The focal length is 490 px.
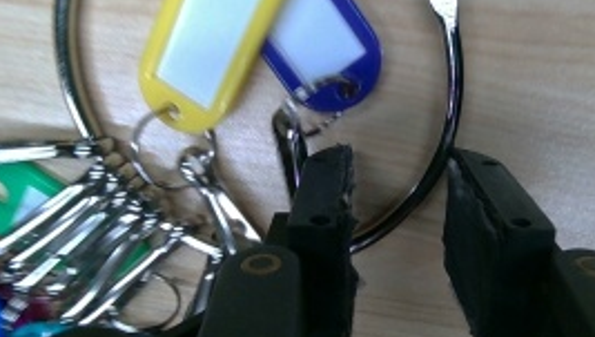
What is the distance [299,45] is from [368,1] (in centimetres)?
1.6

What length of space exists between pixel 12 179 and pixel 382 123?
8.9 centimetres

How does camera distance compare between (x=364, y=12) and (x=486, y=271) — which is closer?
(x=486, y=271)

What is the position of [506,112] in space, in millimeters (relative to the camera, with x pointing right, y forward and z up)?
(44, 98, 12)

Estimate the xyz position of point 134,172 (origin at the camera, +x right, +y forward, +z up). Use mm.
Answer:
(-37, 116, -1)

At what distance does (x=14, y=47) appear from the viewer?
0.12m

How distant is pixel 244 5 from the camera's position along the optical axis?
97 millimetres

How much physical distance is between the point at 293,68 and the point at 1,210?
0.08 metres

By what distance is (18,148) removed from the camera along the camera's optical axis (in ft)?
0.40

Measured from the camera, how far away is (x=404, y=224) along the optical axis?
0.11m

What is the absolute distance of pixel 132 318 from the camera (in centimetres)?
13.3

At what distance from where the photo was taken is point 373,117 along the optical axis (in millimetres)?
104

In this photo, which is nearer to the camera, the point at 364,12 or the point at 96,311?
the point at 364,12

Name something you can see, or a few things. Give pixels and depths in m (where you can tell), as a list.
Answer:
- blue tag (328, 32): 0.096 m
- big metal key ring (451, 72)
- yellow tag (206, 10): 0.099 m

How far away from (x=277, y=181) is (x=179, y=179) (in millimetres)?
23

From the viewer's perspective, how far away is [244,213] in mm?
118

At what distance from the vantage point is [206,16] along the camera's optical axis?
0.325 feet

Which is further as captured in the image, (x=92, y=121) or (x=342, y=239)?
(x=92, y=121)
